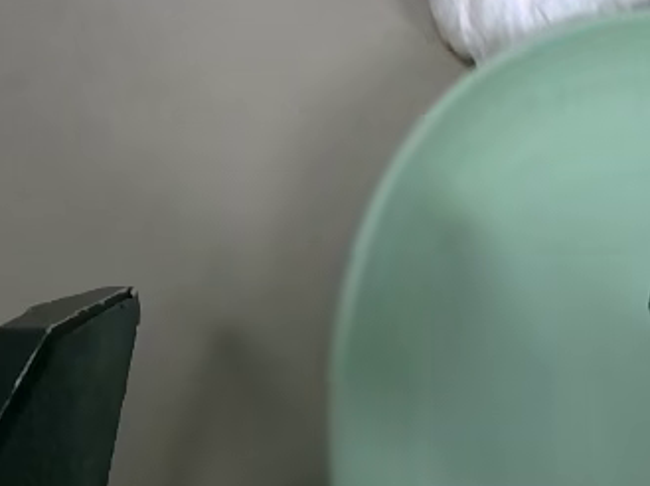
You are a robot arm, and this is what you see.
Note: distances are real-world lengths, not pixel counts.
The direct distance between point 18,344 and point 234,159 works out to 8.5 centimeters.
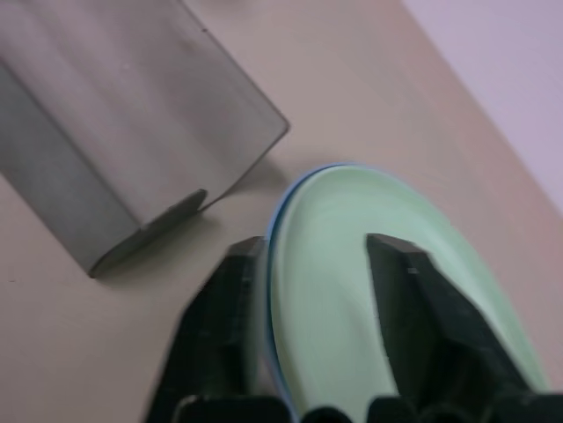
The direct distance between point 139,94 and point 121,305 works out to 11.3 centimeters.
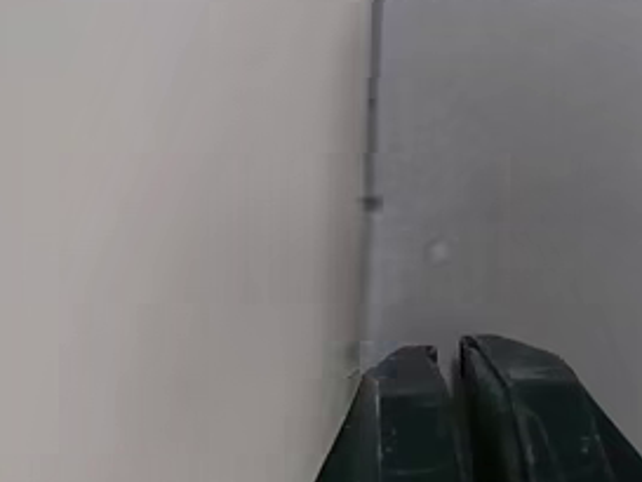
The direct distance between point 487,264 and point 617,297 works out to 1.6 centimeters.
